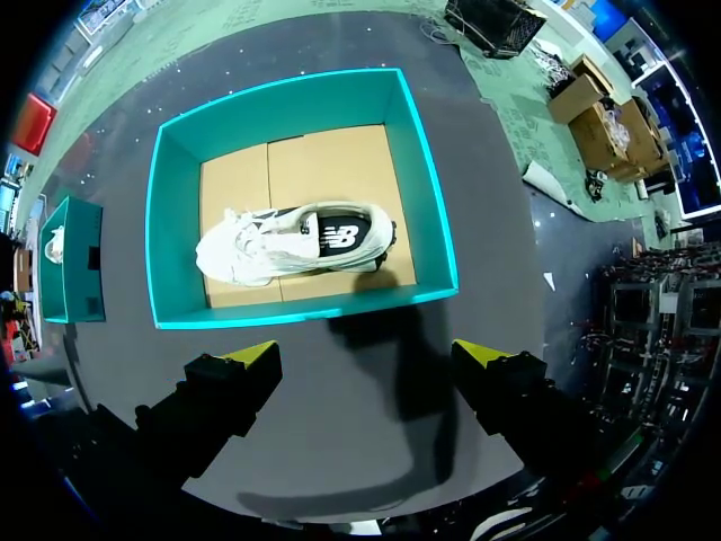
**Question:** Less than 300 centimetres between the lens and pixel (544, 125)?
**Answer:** Yes.

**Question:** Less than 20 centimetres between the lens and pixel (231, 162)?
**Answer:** No.

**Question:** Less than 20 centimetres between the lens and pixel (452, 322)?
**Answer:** No.

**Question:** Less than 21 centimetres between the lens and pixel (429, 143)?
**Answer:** No.

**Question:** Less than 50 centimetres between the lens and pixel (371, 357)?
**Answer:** Yes.

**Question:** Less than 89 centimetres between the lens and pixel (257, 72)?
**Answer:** Yes.

